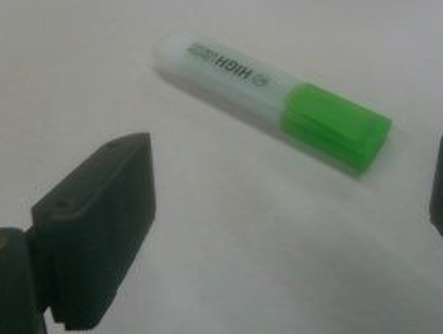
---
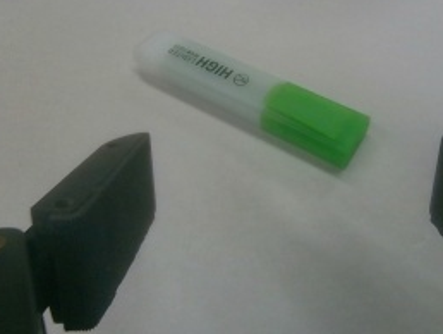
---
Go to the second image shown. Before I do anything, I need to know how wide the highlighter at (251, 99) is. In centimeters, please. I'd estimate 2.3 cm.
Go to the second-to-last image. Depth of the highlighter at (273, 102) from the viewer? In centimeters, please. It's 16.5 cm away.
